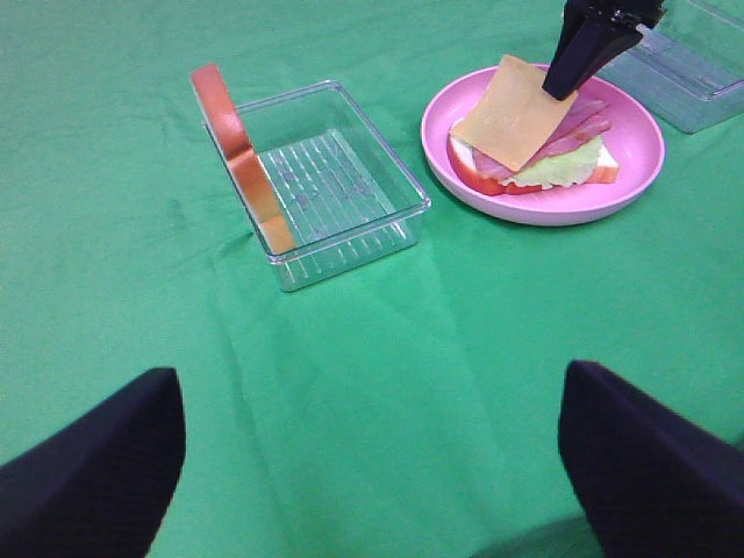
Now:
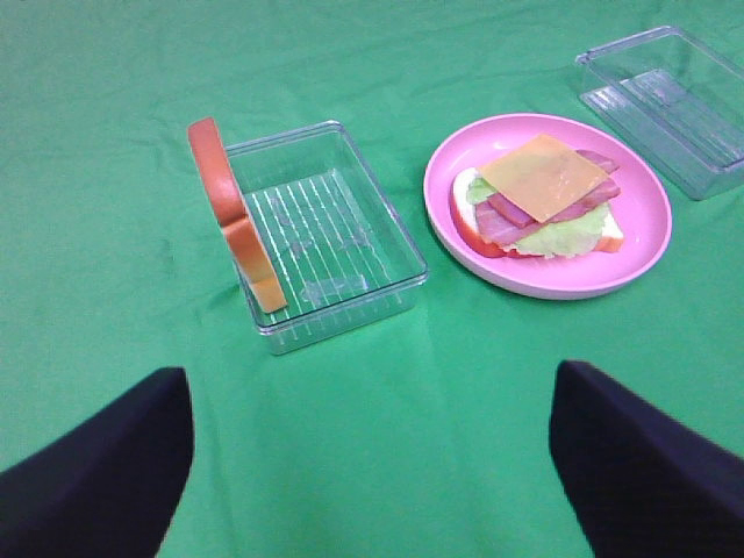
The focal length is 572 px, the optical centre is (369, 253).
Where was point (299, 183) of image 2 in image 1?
[301, 143]
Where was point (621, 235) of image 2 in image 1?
[616, 164]
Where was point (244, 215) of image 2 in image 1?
[249, 147]
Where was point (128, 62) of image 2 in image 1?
[131, 50]
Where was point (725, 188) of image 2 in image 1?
[716, 121]
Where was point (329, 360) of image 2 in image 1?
[340, 294]
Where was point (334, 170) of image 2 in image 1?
[334, 129]
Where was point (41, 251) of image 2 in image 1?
[57, 217]
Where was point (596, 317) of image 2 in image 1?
[598, 241]
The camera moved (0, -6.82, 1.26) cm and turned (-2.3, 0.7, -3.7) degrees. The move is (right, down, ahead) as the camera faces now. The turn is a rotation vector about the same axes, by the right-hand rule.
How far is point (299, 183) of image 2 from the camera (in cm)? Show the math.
In image 1: (301, 143)
Lens distortion: small
With the camera's turn undone = (301, 143) rotated by (2.3, -0.7, 3.7) degrees = (301, 114)
Disparity in y = 114 - 183 = -69 px
Pixels from centre = 114 - 253 = -139 px
Depth = (focal length * move down - pixels from centre * move ahead) / disparity = (572 * (-6.82) - (-139) * 1.26) / (-69) = (-3901.04 - (-175.14)) / (-69) = -3725.9 / (-69) = 54.0 cm
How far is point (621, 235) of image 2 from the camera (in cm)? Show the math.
In image 1: (616, 164)
Lens distortion: small
With the camera's turn undone = (616, 164) rotated by (2.3, -0.7, 3.7) degrees = (615, 157)
Disparity in y = 157 - 235 = -78 px
Pixels from centre = 157 - 253 = -96 px
Depth = (focal length * move down - pixels from centre * move ahead) / disparity = (572 * (-6.82) - (-96) * 1.26) / (-78) = (-3901.04 - (-120.96)) / (-78) = -3780.08 / (-78) = 48.5 cm
